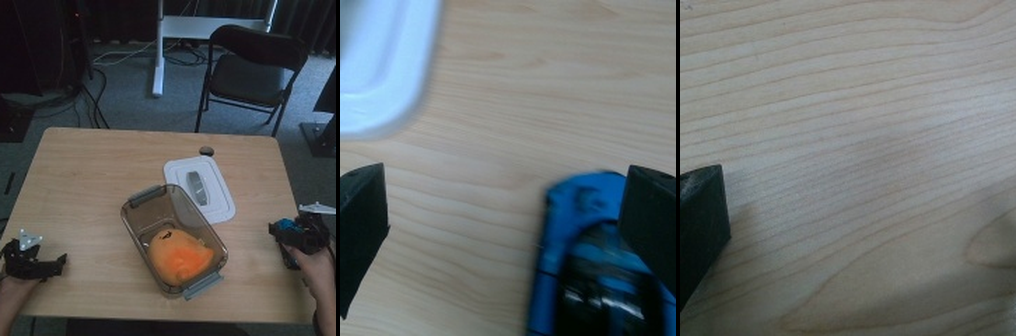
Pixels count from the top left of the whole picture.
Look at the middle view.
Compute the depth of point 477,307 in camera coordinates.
15.6cm
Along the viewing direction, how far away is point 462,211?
18.0cm
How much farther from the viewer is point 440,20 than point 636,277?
12.6cm
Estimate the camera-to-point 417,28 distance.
24.5cm
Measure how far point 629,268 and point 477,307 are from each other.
7.6cm
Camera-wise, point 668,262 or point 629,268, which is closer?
point 668,262
